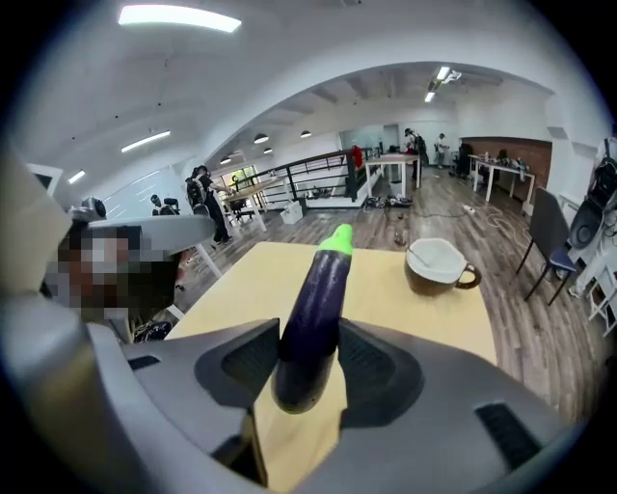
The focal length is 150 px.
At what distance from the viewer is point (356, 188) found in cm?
243.0

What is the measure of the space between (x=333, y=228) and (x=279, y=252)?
169.2 centimetres

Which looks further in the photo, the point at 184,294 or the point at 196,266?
the point at 196,266

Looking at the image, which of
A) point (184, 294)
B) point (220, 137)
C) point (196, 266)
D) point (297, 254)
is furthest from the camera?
point (220, 137)

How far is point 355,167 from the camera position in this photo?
234.5 centimetres

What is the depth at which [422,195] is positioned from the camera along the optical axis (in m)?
2.46

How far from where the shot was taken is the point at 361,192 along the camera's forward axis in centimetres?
287.6

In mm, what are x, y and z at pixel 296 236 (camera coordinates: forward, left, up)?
(2133, 204, 164)

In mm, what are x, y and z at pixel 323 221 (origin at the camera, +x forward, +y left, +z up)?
(2337, -215, 433)

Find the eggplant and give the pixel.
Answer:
(314, 310)

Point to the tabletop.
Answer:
(260,280)

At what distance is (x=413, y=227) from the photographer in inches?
64.41

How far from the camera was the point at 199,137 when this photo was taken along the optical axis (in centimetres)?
338.2

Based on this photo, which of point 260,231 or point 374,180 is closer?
point 260,231

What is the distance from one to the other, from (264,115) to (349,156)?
2002 millimetres

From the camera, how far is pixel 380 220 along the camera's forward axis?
1940 mm

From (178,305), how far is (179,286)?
1.238 ft

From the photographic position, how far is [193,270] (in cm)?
214.7

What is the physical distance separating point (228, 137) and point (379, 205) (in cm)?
391.2
